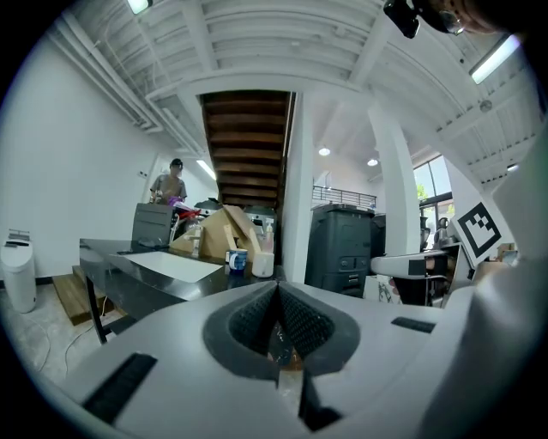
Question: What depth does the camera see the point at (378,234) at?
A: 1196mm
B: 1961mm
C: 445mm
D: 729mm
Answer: A

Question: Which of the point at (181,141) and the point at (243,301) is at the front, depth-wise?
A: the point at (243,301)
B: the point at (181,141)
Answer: A

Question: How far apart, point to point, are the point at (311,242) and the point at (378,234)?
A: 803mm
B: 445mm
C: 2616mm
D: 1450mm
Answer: A

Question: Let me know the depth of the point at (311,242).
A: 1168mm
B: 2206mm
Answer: A

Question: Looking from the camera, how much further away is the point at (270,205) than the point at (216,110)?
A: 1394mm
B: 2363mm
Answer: A

